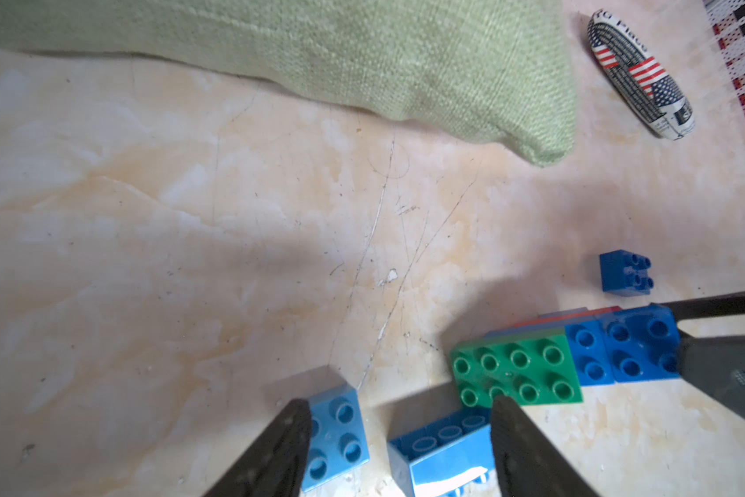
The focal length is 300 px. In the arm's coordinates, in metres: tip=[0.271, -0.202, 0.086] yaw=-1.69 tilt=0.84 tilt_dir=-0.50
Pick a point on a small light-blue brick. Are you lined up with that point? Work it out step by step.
Small light-blue brick: at (443, 456)
Where the gripper would land if lowered vertically: (355, 388)
Gap right in the picture ≈ 0.041 m
Gap up in the picture ≈ -0.028 m
Picture right, in the arm's axes = (cos(yaw), sin(yaw)) = (cos(-1.69), sin(-1.69)) = (-0.119, -0.993)
Picture up, in the arm's axes = (-sin(yaw), cos(yaw)) = (0.993, -0.119)
Move = gap right × picture right + gap up × picture up = 0.041 × (-0.119, -0.993) + (-0.028) × (0.993, -0.119) = (-0.033, -0.037) m
Goal = tip + move = (0.271, -0.202) + (-0.033, -0.037) = (0.238, -0.239) m
Distance to move = √((-0.033)² + (-0.037)²) = 0.050 m
Lined up (within 0.02 m)? 0.050 ≥ 0.02, so no
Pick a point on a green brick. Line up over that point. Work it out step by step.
Green brick: at (522, 364)
Where the gripper would land if lowered vertically: (355, 388)
Gap right in the picture ≈ 0.081 m
Gap up in the picture ≈ 0.010 m
Picture right, in the arm's axes = (cos(yaw), sin(yaw)) = (cos(-1.69), sin(-1.69)) = (-0.119, -0.993)
Picture up, in the arm's axes = (-sin(yaw), cos(yaw)) = (0.993, -0.119)
Move = gap right × picture right + gap up × picture up = 0.081 × (-0.119, -0.993) + 0.010 × (0.993, -0.119) = (0.000, -0.082) m
Goal = tip + move = (0.271, -0.202) + (0.000, -0.082) = (0.271, -0.284) m
Distance to move = √(0.000² + (-0.082)²) = 0.082 m
Lined up before the move (within 0.02 m)? 0.082 ≥ 0.02, so no
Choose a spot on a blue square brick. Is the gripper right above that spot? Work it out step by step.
Blue square brick: at (625, 267)
Where the gripper would land if lowered vertically: (355, 388)
Gap right in the picture ≈ 0.220 m
Gap up in the picture ≈ 0.074 m
Picture right, in the arm's axes = (cos(yaw), sin(yaw)) = (cos(-1.69), sin(-1.69)) = (-0.119, -0.993)
Picture up, in the arm's axes = (-sin(yaw), cos(yaw)) = (0.993, -0.119)
Move = gap right × picture right + gap up × picture up = 0.220 × (-0.119, -0.993) + 0.074 × (0.993, -0.119) = (0.047, -0.227) m
Goal = tip + move = (0.271, -0.202) + (0.047, -0.227) = (0.318, -0.429) m
Distance to move = √(0.047² + (-0.227)²) = 0.232 m
Lined up (within 0.02 m)? 0.232 ≥ 0.02, so no
